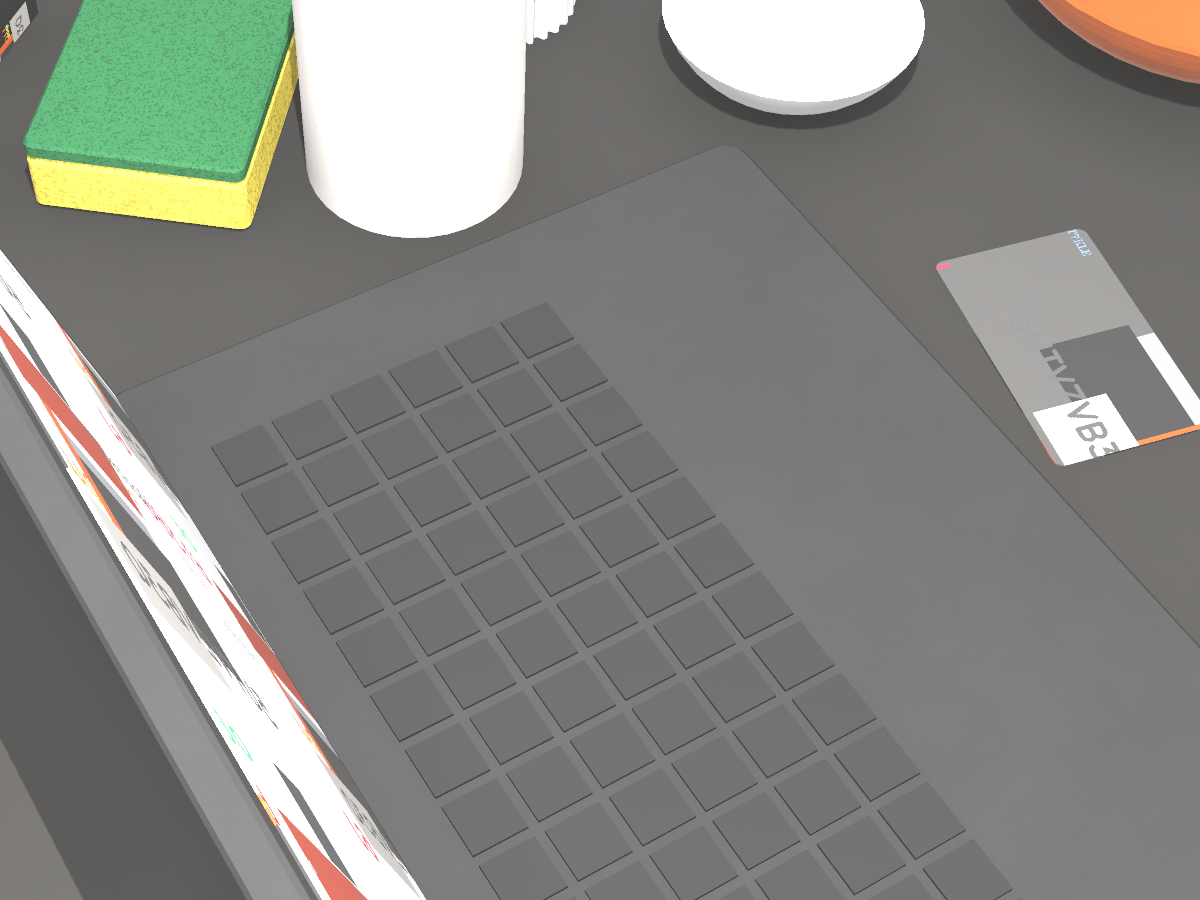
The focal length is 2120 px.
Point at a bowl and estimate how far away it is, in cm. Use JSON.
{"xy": [796, 48], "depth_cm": 73.1}
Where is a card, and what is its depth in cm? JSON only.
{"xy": [1071, 347], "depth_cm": 65.7}
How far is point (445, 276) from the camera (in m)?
0.648
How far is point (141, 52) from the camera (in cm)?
68.1
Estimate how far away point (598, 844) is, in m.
0.531
